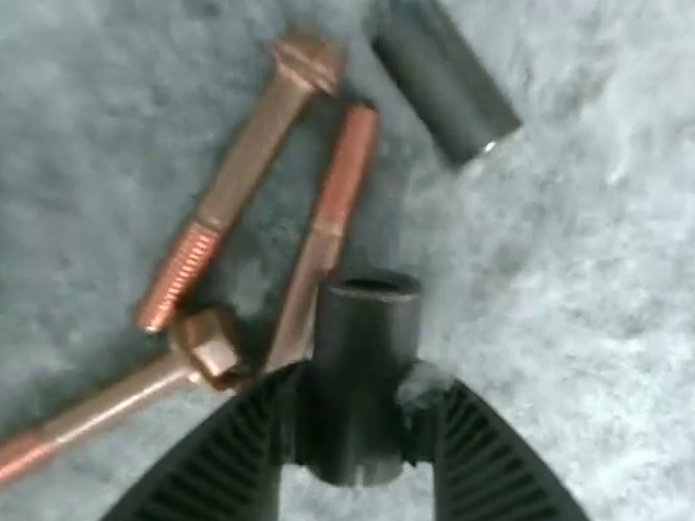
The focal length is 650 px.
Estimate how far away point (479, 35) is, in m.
0.15
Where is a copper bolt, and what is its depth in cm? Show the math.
Location: (308, 62)
Edge pixels: (189, 286), (319, 39)
Span in pixels = sqrt((319 - 189)**2 + (286 - 39)**2) = 279 px
True span ~ 6.3 cm
Distance = focal length * true span / span in pixels = 650 * 6.3 / 279 = 14.7 cm
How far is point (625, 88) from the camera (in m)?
0.15
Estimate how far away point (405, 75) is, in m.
0.14
